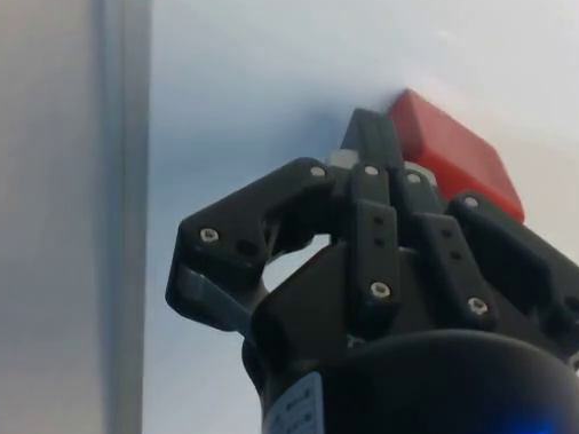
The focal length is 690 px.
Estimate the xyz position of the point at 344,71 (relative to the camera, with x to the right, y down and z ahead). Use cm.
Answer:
(2.2, -5.8, 28.1)

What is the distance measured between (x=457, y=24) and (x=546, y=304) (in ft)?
0.47

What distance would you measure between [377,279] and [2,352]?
299 mm

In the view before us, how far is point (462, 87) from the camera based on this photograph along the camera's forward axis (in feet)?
0.93

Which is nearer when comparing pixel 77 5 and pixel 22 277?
pixel 77 5

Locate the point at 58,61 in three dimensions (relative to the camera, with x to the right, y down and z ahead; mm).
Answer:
(-92, -62, 280)

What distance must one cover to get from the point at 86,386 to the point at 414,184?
27.5 centimetres

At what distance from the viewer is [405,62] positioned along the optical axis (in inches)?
10.97

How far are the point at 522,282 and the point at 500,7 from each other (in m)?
0.13

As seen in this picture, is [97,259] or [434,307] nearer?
[434,307]

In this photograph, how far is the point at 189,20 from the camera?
27.0 centimetres

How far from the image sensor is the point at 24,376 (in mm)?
389

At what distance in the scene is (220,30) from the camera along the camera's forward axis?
0.893 ft

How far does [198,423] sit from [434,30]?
10.46 inches

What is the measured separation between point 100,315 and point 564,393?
285 mm

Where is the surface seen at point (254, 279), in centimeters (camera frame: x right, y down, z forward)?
(-0.8, 1.4, 15.4)

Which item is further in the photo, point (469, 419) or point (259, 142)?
point (259, 142)

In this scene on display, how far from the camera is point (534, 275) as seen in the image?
0.17 meters

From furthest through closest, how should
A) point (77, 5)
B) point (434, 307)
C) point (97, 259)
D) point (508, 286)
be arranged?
point (97, 259) → point (77, 5) → point (508, 286) → point (434, 307)

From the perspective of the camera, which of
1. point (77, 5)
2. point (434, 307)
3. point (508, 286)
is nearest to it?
point (434, 307)

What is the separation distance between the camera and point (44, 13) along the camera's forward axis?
270 millimetres

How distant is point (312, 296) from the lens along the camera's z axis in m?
0.14

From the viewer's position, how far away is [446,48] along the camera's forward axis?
0.27 metres
